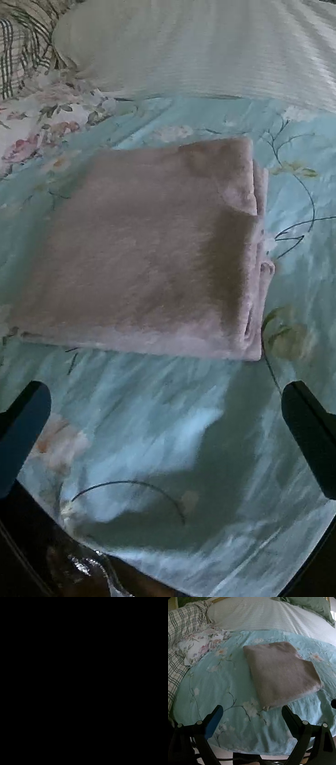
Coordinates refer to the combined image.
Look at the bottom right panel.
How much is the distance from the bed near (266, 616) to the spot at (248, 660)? It comes to 45.7 centimetres.
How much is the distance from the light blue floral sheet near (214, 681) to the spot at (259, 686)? It comes to 18.4 centimetres.
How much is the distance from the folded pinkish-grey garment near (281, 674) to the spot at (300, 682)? It comes to 6.6 centimetres.
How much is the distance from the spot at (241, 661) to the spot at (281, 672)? It comes to 19.9 centimetres.
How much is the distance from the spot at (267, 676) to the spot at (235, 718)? It comes to 14.9 centimetres.
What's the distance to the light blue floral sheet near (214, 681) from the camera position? Around 29.6 centimetres.
